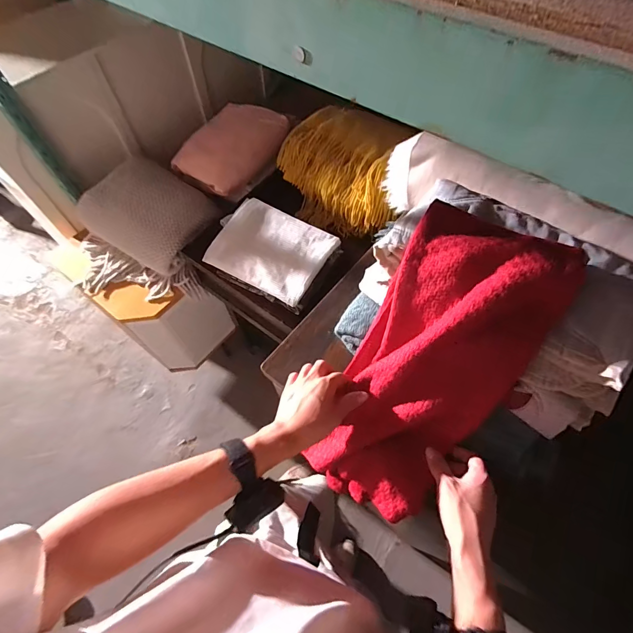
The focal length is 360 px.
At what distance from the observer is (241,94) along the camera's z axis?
151.9 cm

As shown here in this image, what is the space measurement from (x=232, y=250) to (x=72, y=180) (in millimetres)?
679

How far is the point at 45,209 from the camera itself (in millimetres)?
1238

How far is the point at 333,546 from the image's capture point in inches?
53.49

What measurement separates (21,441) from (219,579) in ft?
5.720

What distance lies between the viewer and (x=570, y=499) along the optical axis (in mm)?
1626

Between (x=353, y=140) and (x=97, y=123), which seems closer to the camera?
(x=353, y=140)

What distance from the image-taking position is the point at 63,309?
184.1 centimetres

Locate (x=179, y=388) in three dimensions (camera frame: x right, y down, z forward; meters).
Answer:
(-0.636, 0.335, 1.659)

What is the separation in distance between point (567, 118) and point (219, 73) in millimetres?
1594

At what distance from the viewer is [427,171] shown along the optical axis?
725 millimetres

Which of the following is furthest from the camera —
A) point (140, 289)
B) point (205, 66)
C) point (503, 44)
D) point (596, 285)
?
point (205, 66)

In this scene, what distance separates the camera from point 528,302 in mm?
459

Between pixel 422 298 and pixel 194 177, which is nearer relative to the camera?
pixel 422 298

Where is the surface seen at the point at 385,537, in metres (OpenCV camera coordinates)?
(0.261, 0.839, 1.357)

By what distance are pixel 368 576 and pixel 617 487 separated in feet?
3.713

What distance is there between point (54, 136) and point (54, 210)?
288 mm

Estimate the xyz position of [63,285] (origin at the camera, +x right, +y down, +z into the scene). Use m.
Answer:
(-1.413, -0.175, 2.001)

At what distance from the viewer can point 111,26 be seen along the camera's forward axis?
3.517 feet

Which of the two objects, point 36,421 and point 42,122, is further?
point 36,421

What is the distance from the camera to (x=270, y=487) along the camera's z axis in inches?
18.18

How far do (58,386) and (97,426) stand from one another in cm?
28.5

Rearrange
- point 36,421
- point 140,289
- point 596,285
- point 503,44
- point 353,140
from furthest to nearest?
point 36,421
point 140,289
point 353,140
point 596,285
point 503,44
